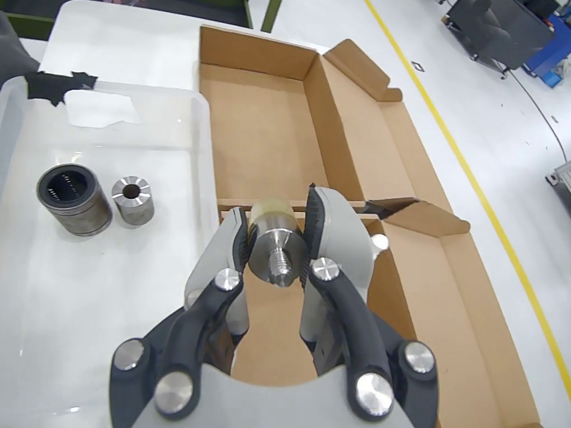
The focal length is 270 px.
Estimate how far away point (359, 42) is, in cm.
201.4
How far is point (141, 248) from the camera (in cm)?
31.3
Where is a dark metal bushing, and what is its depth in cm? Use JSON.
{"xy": [67, 190], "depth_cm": 27.8}
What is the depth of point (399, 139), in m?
0.57
